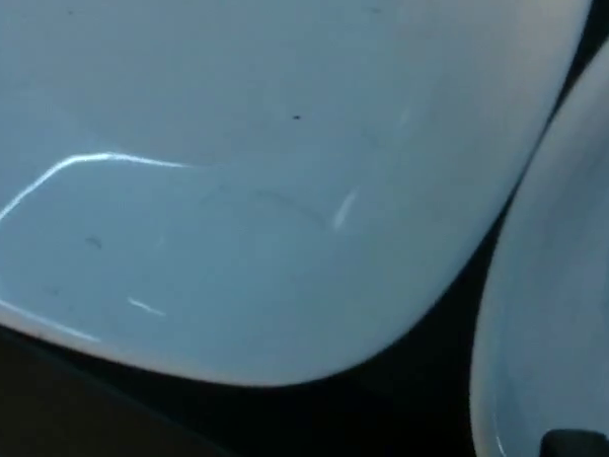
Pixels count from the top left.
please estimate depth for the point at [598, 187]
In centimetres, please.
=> Looks like 16.0 cm.
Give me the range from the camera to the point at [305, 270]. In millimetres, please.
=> I'd estimate 162 mm.
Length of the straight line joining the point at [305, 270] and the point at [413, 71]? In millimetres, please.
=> Best guess: 40 mm.
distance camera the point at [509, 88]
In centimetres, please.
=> Looks like 14.6 cm.
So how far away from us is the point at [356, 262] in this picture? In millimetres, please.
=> It's about 159 mm away.
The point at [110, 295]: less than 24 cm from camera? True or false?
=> True.
